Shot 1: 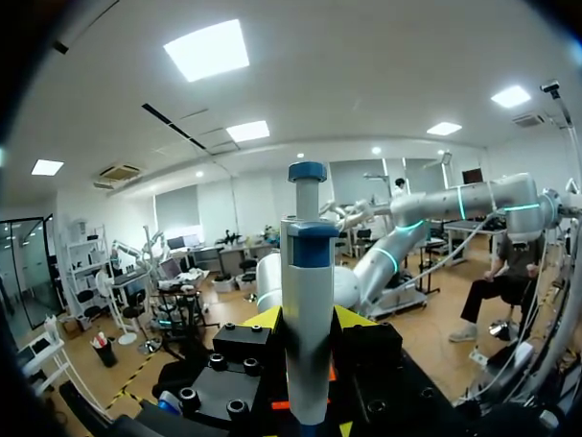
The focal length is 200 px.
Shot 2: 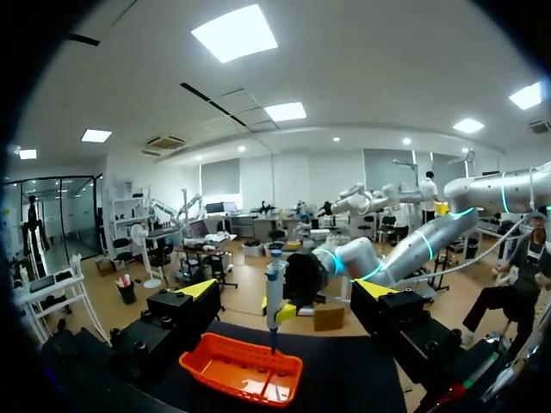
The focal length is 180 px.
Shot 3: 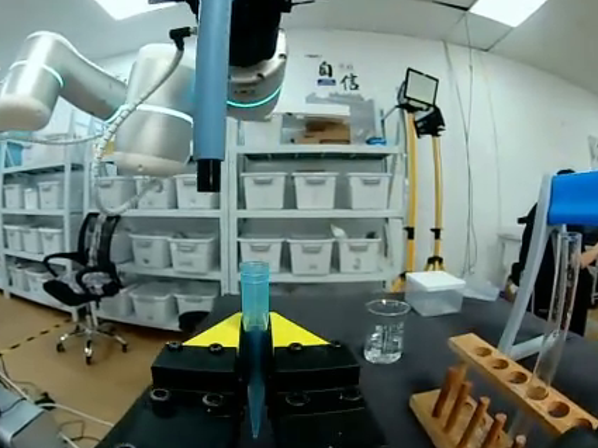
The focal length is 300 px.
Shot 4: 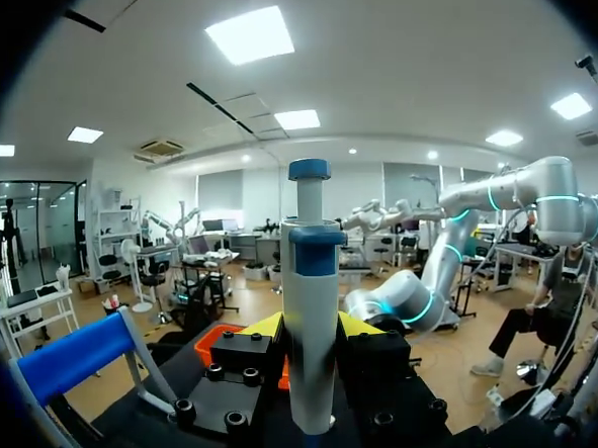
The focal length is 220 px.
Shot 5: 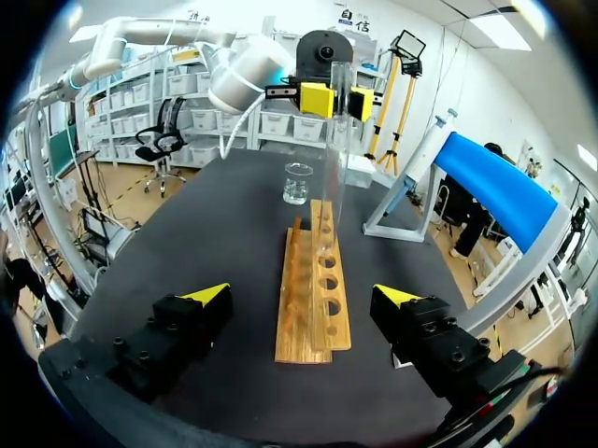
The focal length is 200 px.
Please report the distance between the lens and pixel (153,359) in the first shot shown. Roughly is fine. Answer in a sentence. The photo places pixel (153,359) in the first shot shown at a depth of 1.4 m.
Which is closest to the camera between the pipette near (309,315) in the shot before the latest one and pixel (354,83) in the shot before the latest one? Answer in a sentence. When the pipette near (309,315) in the shot before the latest one and pixel (354,83) in the shot before the latest one are compared by distance to the camera, the closer is the pipette near (309,315) in the shot before the latest one.
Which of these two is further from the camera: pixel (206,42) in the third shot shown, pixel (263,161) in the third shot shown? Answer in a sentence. Of the two, pixel (206,42) in the third shot shown and pixel (263,161) in the third shot shown, the farther is pixel (263,161) in the third shot shown.
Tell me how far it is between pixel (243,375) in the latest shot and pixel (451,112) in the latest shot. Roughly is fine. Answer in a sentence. The segment joining pixel (243,375) in the latest shot and pixel (451,112) in the latest shot has a length of 0.5 m.
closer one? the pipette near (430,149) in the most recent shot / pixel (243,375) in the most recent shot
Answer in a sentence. In the depth comparison of the pipette near (430,149) in the most recent shot and pixel (243,375) in the most recent shot, the closer one is pixel (243,375) in the most recent shot.
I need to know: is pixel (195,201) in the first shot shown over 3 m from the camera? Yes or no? yes
